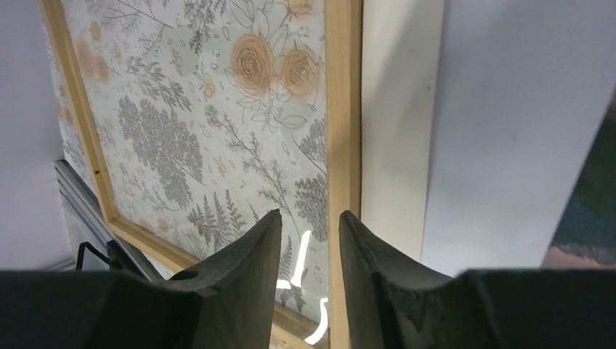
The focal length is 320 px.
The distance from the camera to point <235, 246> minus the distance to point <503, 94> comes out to -3.0 centimetres.
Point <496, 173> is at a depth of 13.9 centimetres.
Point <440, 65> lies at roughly 14.0 centimetres from the camera.
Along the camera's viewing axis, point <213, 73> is 23.5 centimetres out.
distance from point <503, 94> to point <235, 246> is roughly 12.1 centimetres
